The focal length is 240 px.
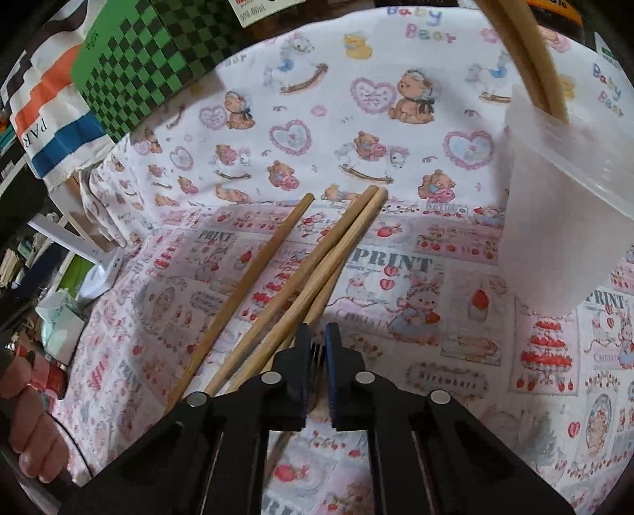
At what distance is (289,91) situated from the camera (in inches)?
5.27

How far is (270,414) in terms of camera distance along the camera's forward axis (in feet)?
0.226

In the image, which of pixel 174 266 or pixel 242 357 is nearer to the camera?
pixel 242 357

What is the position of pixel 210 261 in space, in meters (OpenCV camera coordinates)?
(-0.099, -0.005, 0.211)

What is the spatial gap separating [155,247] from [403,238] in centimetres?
29.7

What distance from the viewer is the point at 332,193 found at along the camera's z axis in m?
0.204

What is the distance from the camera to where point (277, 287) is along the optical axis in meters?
0.168

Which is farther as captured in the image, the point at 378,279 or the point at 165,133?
the point at 165,133

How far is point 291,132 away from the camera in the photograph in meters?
0.164

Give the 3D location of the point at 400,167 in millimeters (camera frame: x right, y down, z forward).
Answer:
(60, -73, 160)

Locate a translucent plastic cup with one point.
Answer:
(567,222)

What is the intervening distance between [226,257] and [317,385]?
0.139 meters

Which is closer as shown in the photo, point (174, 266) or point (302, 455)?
point (302, 455)

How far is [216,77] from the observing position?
0.426ft

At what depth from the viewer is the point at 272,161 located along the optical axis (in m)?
0.195

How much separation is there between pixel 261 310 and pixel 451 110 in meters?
0.180

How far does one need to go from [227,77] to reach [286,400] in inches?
7.93

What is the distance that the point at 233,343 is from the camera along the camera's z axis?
149mm

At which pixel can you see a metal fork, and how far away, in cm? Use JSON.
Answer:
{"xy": [317, 351], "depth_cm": 12.8}
